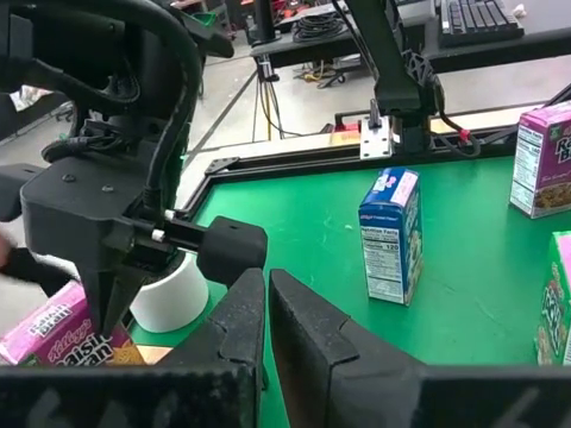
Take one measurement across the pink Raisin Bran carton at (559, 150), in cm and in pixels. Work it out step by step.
Physical span ≈ 12.5 cm
Endpoints: (559, 105), (559, 212)
Apparent span = 212 - 105 = 107 px
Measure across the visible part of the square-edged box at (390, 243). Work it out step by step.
Physical span ≈ 13.7 cm
Endpoints: (387, 169), (394, 301)
Apparent span = √((394 - 387)² + (301 - 169)²) = 132 px
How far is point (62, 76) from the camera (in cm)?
17.6
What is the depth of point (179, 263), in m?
0.46
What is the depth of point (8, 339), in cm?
26.3
